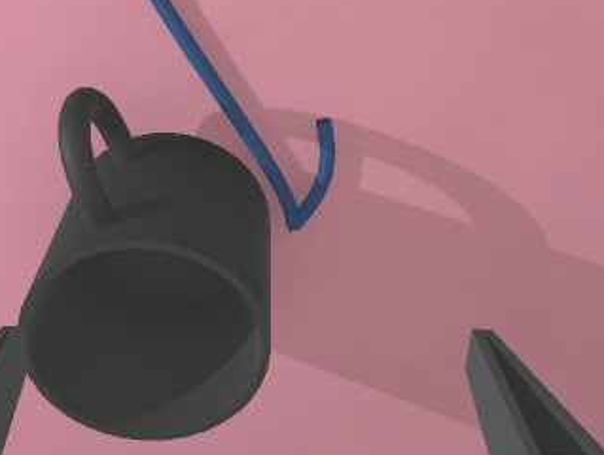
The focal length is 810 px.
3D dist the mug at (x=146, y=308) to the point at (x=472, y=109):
6.2 inches
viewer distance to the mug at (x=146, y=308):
13.6 inches
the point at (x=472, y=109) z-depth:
12.3 inches
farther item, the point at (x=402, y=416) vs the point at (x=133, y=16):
the point at (x=402, y=416)
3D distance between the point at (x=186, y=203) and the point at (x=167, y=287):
3.3 inches
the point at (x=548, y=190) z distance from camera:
13.1 inches
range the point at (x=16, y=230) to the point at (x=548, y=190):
8.6 inches
